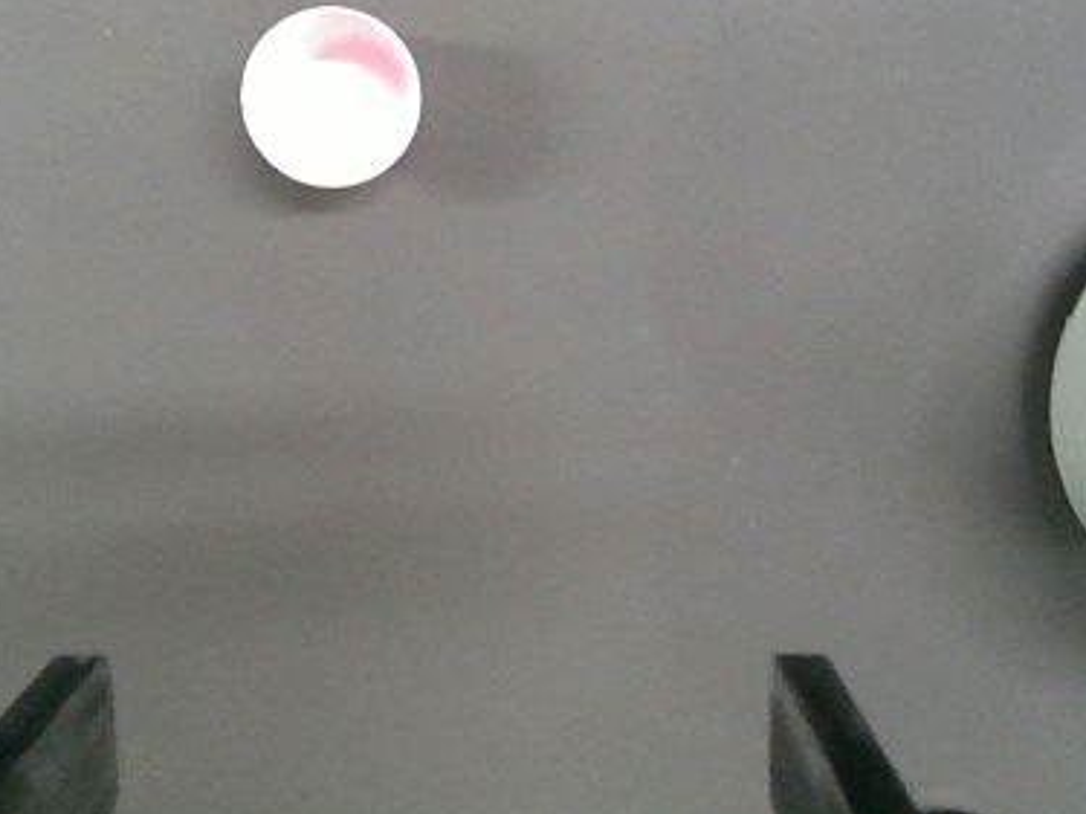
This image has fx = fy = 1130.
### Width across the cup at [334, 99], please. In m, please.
0.082 m

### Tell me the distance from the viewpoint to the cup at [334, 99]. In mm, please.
544 mm

